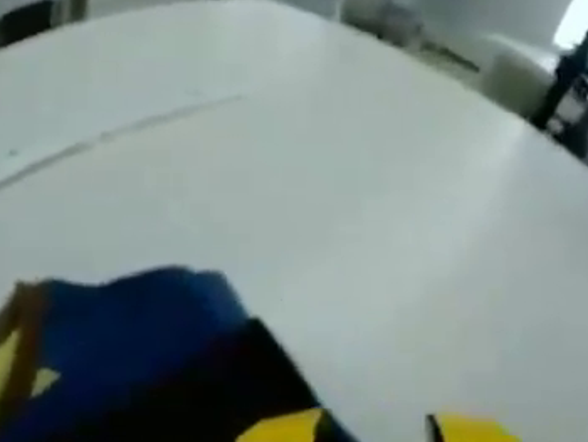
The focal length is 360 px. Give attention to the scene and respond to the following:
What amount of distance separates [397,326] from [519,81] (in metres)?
2.000

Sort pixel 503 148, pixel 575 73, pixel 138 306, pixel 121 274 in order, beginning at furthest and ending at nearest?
pixel 575 73, pixel 503 148, pixel 121 274, pixel 138 306

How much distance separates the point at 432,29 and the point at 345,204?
472.2 centimetres

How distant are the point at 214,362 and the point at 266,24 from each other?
666 mm

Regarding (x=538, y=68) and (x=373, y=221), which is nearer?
(x=373, y=221)

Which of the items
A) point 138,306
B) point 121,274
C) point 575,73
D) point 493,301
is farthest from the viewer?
point 575,73

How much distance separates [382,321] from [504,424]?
0.093 meters

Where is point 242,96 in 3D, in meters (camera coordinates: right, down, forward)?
(-0.060, -0.134, 0.369)

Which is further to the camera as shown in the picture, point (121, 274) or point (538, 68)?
point (538, 68)

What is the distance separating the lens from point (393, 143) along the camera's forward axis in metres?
0.343

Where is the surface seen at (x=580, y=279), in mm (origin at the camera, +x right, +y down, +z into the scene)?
(252, 47, 240)

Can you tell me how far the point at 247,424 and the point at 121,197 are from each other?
0.178 metres

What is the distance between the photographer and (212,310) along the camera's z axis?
0.166 meters

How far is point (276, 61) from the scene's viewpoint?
0.470 meters

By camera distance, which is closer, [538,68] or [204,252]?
[204,252]

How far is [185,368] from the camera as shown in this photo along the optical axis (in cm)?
14.4

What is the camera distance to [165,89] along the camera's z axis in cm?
36.6

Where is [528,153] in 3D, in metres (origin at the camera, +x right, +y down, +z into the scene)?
(0.317, -0.104, 0.413)

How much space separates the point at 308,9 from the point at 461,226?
222.1 cm

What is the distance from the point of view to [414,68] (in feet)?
1.904

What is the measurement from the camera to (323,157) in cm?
30.2

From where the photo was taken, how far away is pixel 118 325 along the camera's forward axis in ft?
0.511

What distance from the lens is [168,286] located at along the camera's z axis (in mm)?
171
